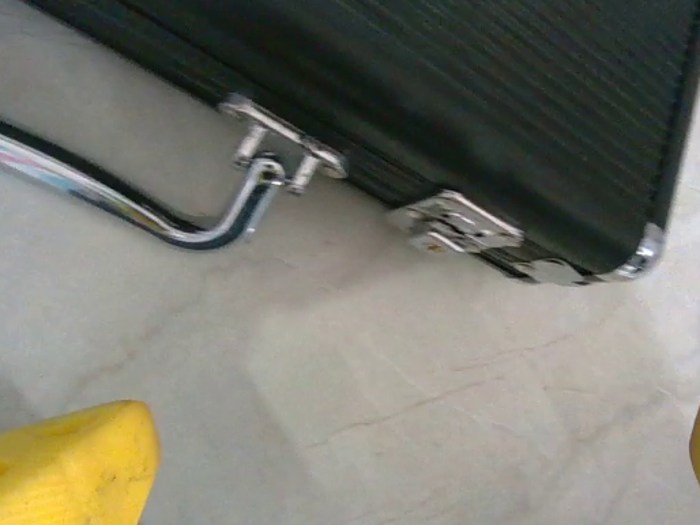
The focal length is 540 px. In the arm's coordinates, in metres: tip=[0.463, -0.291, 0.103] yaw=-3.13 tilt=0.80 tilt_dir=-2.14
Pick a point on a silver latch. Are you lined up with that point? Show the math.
Silver latch: at (460, 229)
Spot straight below the gripper: (295, 390)
Gap right in the picture ≈ 0.034 m
Gap up in the picture ≈ 0.045 m
Picture right, in the arm's axes = (cos(yaw), sin(yaw)) = (cos(-3.13), sin(-3.13)) = (-1.000, -0.012)
Picture up, in the arm's axes = (-sin(yaw), cos(yaw)) = (0.012, -1.000)
Move = gap right × picture right + gap up × picture up = 0.034 × (-1.000, -0.012) + 0.045 × (0.012, -1.000) = (-0.033, -0.045) m
Goal = tip + move = (0.463, -0.291) + (-0.033, -0.045) = (0.430, -0.336) m
Distance to move = √((-0.033)² + (-0.045)²) = 0.056 m
Lined up (within 0.02 m)? 0.056 ≥ 0.02, so no
